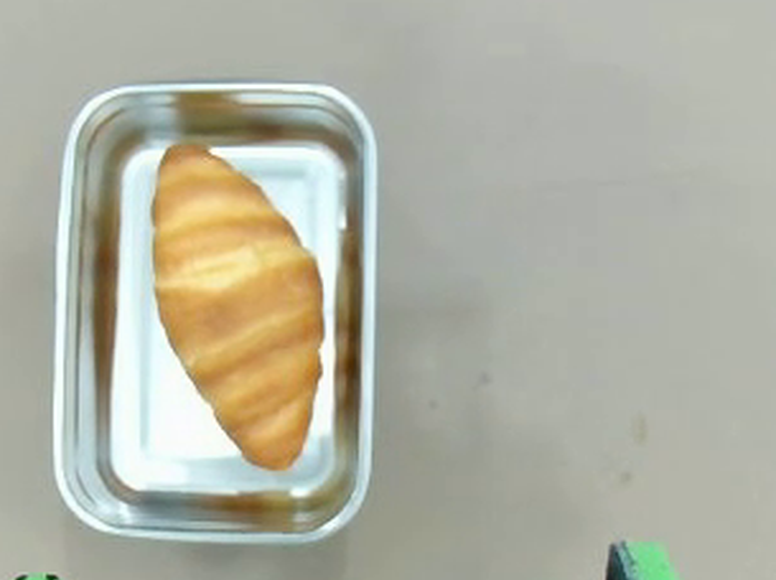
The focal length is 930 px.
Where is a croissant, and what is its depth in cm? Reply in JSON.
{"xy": [235, 273], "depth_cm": 36.6}
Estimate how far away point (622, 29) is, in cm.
41.7
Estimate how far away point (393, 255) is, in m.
0.417
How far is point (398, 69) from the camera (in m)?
0.418
